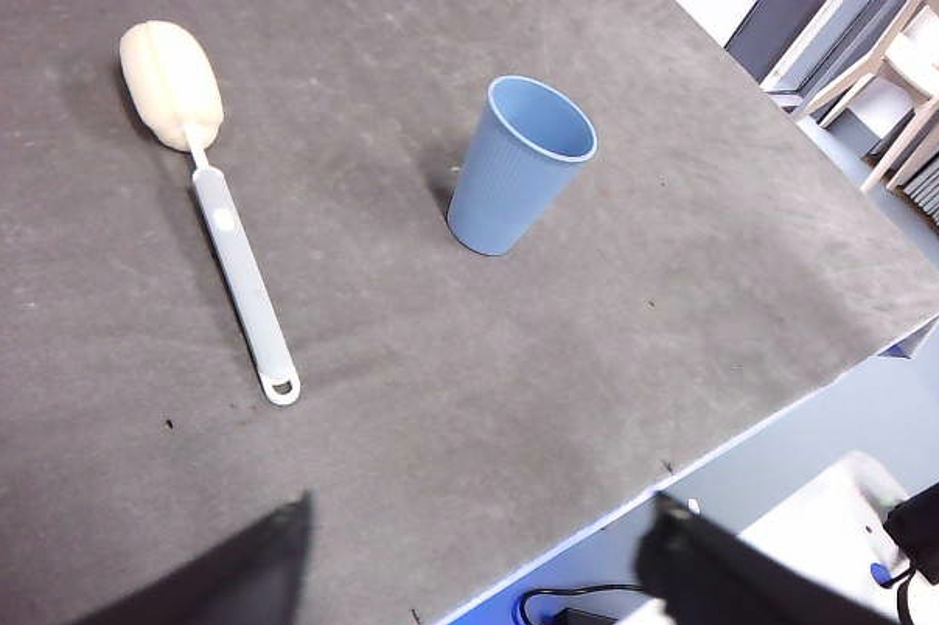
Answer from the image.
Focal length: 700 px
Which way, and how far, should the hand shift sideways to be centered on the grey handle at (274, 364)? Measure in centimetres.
Left by 11.5 cm.
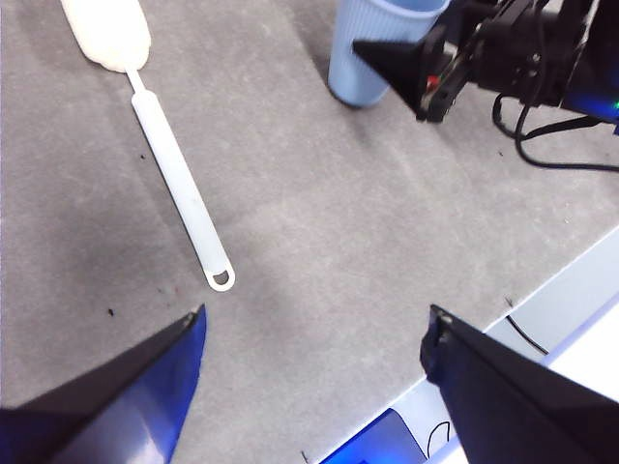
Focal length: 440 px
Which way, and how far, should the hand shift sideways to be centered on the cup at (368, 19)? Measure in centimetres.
Right by 3.9 cm.
